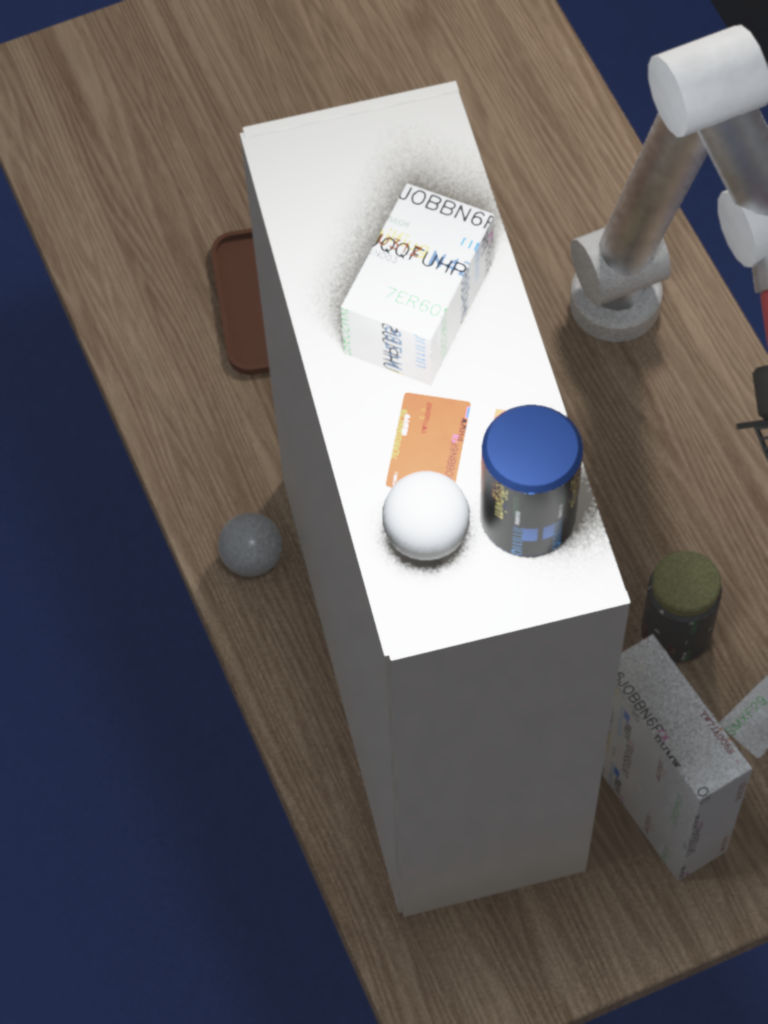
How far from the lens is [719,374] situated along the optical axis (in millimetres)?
2590

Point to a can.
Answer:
[530, 479]

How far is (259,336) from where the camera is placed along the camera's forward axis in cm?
262.1

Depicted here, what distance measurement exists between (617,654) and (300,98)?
1119 mm

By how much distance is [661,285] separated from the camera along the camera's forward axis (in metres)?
2.607

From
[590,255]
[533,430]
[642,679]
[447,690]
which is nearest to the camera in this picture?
[533,430]

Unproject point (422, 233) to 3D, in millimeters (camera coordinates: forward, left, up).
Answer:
(1856, -30, 217)

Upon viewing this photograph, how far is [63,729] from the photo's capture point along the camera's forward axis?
3.409 m

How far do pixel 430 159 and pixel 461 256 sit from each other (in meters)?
0.162

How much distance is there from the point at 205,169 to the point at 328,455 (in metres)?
0.953

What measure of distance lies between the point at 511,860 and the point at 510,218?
0.796 metres

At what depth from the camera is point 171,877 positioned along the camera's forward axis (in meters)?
3.304

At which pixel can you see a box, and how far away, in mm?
(418, 284), 1834 mm

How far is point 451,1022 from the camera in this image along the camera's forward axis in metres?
2.268

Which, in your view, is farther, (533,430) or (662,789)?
(662,789)

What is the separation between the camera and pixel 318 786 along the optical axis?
2.380 metres

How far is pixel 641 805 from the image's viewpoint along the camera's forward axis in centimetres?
230.7

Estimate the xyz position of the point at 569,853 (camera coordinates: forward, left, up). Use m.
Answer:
(2.273, -0.177, -0.326)

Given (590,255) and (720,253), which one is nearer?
(590,255)
